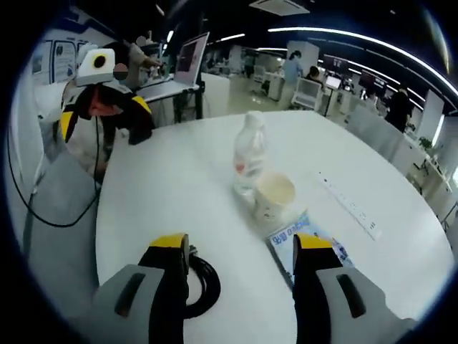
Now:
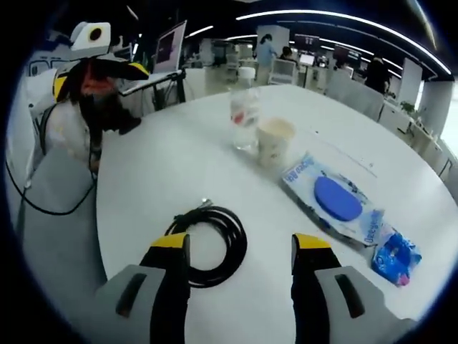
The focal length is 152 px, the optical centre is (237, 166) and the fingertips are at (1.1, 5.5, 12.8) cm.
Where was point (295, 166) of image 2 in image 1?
[287, 227]
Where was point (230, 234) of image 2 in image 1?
[208, 282]
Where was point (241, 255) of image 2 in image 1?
[215, 296]
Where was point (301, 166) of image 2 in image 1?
[294, 227]
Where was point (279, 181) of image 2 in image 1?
[267, 241]
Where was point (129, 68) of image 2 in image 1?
[133, 103]
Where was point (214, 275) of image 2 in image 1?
[194, 308]
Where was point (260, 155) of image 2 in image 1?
[256, 208]
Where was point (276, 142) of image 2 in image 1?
[270, 206]
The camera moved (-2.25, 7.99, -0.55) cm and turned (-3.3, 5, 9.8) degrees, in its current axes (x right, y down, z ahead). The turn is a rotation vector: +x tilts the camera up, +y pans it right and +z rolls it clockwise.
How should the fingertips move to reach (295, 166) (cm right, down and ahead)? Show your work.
In image 1: (287, 227)
Lens distortion: too large to triangulate
Depth ≈ 26.7 cm
Right of the camera ≈ 10.6 cm
Down from the camera ≈ 0.0 cm
From the fingertips = (right, down, depth) - fingertips = (10.6, 0.0, 26.7) - (1.1, 5.5, 12.8) = (9.5, -5.5, 13.9) cm
Between the fingers? no
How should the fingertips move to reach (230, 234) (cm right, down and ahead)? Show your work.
In image 1: (208, 282)
Lens distortion: too large to triangulate
Depth ≈ 18.8 cm
Right of the camera ≈ -0.9 cm
Down from the camera ≈ 9.0 cm
From the fingertips = (right, down, depth) - fingertips = (-0.9, 9.0, 18.8) - (1.1, 5.5, 12.8) = (-2.0, 3.5, 6.0) cm
Between the fingers? no
